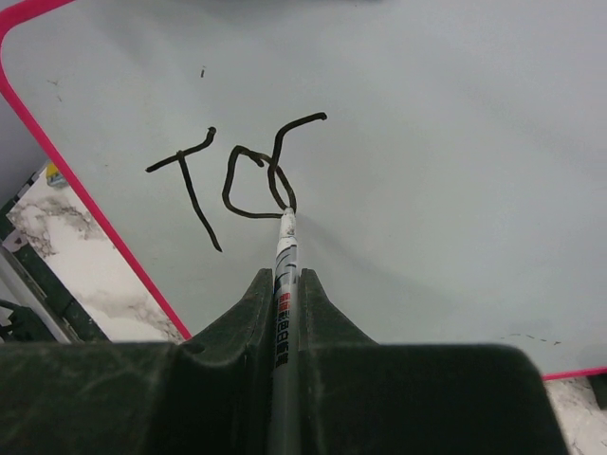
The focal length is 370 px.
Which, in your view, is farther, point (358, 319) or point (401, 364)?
point (358, 319)

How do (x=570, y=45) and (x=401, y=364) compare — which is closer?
(x=401, y=364)

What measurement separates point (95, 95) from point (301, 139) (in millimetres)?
93

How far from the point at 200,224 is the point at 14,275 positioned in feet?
1.32

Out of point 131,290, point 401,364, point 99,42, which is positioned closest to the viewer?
point 401,364

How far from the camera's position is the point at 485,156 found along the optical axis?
0.18 m

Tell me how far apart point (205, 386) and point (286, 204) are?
15.2 centimetres

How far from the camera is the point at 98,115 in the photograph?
0.17 metres

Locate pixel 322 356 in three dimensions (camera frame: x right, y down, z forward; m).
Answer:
(0.002, 0.012, 0.036)

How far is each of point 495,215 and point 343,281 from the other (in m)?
0.09

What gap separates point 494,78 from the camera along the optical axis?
157 mm

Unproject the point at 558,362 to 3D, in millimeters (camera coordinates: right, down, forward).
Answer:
(174, 92, 254)

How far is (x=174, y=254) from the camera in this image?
20.9 cm

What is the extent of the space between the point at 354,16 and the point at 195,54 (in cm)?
6.6

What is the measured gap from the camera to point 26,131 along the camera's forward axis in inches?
19.82

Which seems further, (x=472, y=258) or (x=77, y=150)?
(x=472, y=258)

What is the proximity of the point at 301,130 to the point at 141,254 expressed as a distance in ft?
0.38

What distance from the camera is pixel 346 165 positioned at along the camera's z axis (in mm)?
179

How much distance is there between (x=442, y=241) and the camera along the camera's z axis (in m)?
0.20

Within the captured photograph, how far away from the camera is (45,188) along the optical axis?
0.48m

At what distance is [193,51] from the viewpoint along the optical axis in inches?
6.02

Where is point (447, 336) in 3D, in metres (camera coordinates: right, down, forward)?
(0.093, 0.071, 0.245)

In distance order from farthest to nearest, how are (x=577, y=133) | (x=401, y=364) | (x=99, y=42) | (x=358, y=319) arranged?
(x=358, y=319)
(x=577, y=133)
(x=99, y=42)
(x=401, y=364)
